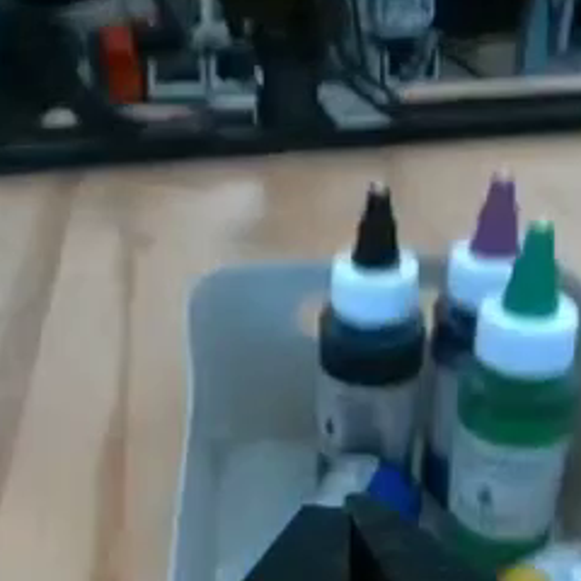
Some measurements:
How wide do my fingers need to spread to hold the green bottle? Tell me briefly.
3.1 cm, roughly.
